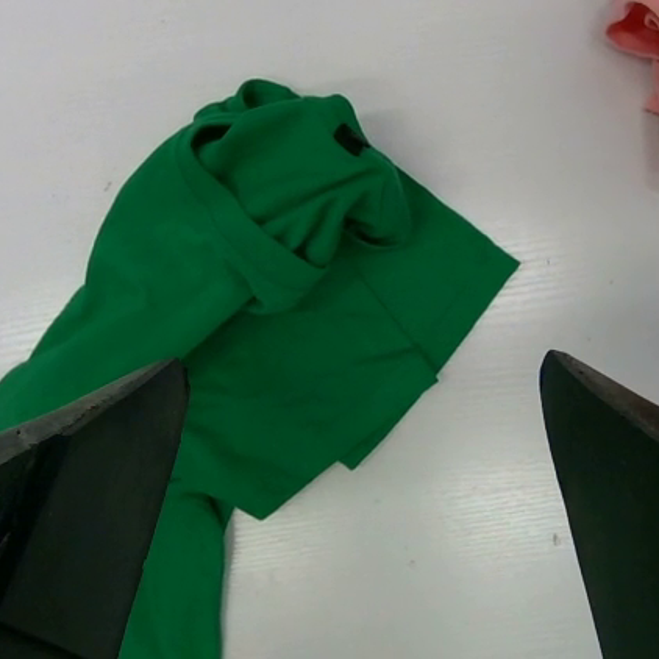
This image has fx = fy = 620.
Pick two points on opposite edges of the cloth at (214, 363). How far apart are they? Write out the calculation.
True size ≈ 18.9 cm
Opposite edges: (89, 265), (338, 461)
Size in pixels = √((338 - 89)² + (461 - 265)²) = 317 px
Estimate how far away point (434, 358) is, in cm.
38.6
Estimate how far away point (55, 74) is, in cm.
39.9
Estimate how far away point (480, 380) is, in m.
0.387
